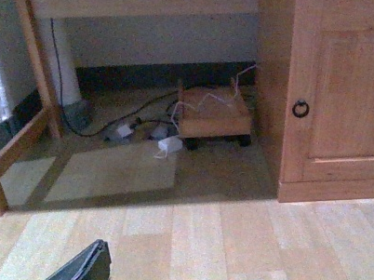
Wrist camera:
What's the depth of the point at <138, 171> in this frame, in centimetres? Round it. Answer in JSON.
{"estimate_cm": 121}
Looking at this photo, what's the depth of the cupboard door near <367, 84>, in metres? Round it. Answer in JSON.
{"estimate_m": 0.87}
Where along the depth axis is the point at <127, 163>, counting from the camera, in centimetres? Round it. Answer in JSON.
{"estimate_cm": 126}
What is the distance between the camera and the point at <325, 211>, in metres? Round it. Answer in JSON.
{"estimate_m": 0.95}
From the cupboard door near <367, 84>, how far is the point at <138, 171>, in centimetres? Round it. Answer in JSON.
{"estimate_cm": 73}
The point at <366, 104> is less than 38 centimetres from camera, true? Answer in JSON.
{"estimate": false}
